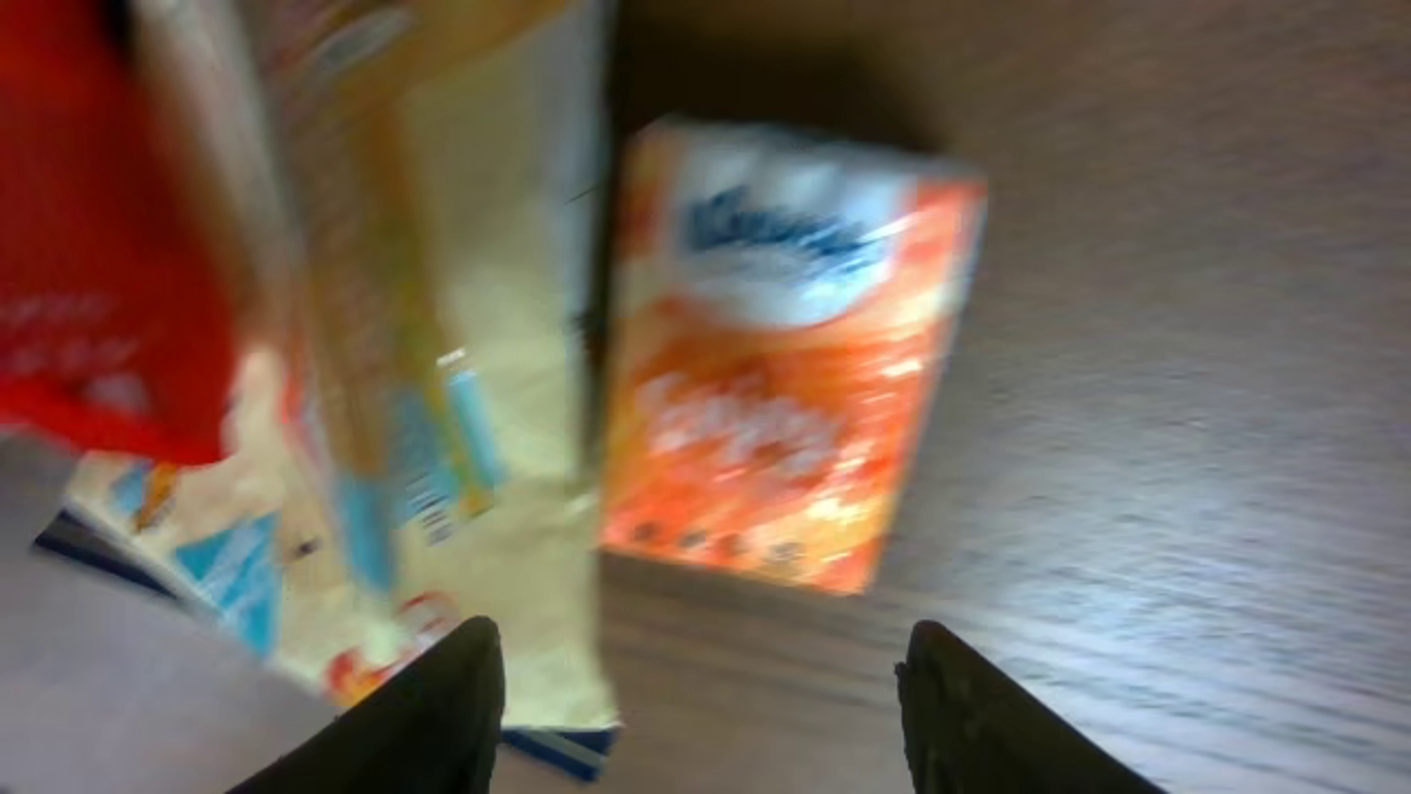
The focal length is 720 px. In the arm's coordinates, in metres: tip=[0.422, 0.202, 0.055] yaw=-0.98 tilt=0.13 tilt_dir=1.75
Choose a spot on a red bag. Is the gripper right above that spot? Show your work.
Red bag: at (115, 312)
Where the gripper would land: (722, 526)
Offset right in the picture ≈ -0.095 m
Offset up in the picture ≈ 0.038 m
Picture right, in the arm's axes = (cos(yaw), sin(yaw)) = (cos(-0.98), sin(-0.98)) = (0.557, -0.830)
Picture up, in the arm's axes = (-sin(yaw), cos(yaw)) = (0.830, 0.557)
Move = offset right * picture right + offset up * picture up = -0.095 * (0.557, -0.830) + 0.038 * (0.830, 0.557) = (-0.021, 0.100) m
Goal = tip + move = (0.422, 0.202) + (-0.021, 0.100) = (0.401, 0.302) m
Distance to move = sqrt((-0.021)^2 + 0.100^2) = 0.102 m
Lined up (within 0.02 m)? 0.102 >= 0.02, so no
